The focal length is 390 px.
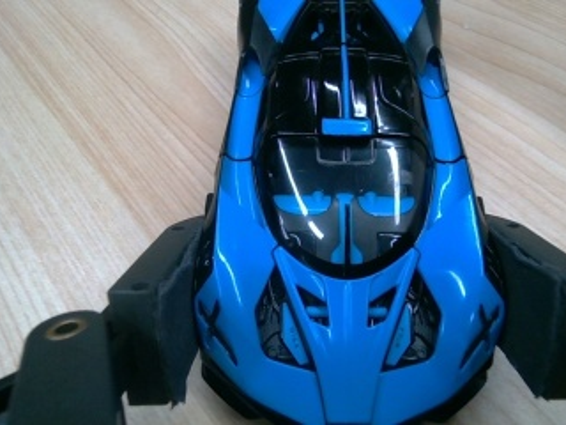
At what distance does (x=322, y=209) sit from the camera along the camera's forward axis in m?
0.076

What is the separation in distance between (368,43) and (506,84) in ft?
0.267

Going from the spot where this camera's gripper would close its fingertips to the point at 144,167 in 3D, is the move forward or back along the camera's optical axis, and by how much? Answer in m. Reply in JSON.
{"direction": "forward", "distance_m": 0.019}

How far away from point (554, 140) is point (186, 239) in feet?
0.413

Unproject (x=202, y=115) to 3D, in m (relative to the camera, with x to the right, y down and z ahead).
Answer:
(-0.029, -0.035, 0.141)

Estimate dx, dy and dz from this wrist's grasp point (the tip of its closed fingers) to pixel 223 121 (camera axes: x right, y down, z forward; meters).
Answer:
(-0.037, -0.039, 0.027)

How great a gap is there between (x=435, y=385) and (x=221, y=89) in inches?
4.82

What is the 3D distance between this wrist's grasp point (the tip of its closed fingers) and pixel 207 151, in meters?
0.054

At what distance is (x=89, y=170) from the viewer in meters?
0.131

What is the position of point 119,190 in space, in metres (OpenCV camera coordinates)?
(-0.052, -0.007, 0.126)

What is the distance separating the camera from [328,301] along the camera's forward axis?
69 mm

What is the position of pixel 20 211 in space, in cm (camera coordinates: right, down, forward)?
(-8.1, 0.0, 12.4)

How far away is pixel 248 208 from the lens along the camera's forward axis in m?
0.079

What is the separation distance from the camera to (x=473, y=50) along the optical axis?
15.1 centimetres

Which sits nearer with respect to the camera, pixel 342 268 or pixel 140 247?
pixel 342 268

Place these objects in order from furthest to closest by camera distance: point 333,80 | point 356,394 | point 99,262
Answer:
1. point 99,262
2. point 333,80
3. point 356,394

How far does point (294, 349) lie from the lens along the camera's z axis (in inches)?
2.67

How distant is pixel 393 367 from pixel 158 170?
0.096 m

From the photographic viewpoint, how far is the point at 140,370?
0.065 meters

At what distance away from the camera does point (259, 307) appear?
7.1cm

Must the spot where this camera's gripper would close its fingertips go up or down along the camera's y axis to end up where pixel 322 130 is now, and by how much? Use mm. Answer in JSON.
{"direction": "up", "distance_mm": 24}

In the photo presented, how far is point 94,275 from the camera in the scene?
0.112 metres

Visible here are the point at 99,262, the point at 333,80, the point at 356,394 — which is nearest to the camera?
the point at 356,394

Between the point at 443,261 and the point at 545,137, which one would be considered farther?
the point at 545,137

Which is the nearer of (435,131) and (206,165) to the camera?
(435,131)

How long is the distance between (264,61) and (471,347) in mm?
78

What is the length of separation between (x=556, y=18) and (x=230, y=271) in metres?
0.182
